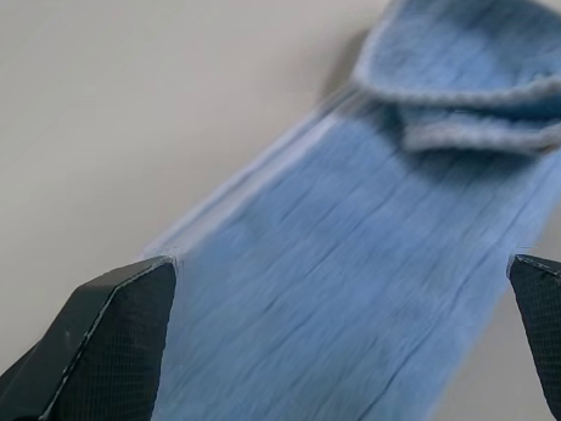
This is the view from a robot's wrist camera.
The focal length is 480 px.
Along the viewing direction, how far away is pixel (x=297, y=139)?
Options: 66.1 cm | 38.0 cm | 21.8 cm
21.8 cm

Along the viewing direction, how far away is pixel (x=455, y=310)?
Options: 15.6 cm | 1.9 cm | 7.8 cm | 3.9 cm
15.6 cm

Which is nearer in depth, pixel (x=329, y=288) or pixel (x=265, y=164)?
Options: pixel (x=329, y=288) | pixel (x=265, y=164)
pixel (x=329, y=288)

Estimate how far pixel (x=383, y=234) lies from pixel (x=265, y=164) in the physical scene.
Options: 25.7 cm | 6.1 cm | 2.9 cm | 12.5 cm
6.1 cm

Depth reading at pixel (x=383, y=234)?
Options: 31.1 cm | 5.5 cm | 9.8 cm | 17.5 cm
17.5 cm

Which is nearer in depth, pixel (x=362, y=407) or pixel (x=480, y=41)?
Options: pixel (x=362, y=407) | pixel (x=480, y=41)
pixel (x=362, y=407)

What is the distance between pixel (x=362, y=407) and pixel (x=480, y=41), measured point to point?
Options: 19.2 cm | 6.0 cm | 10.8 cm
19.2 cm

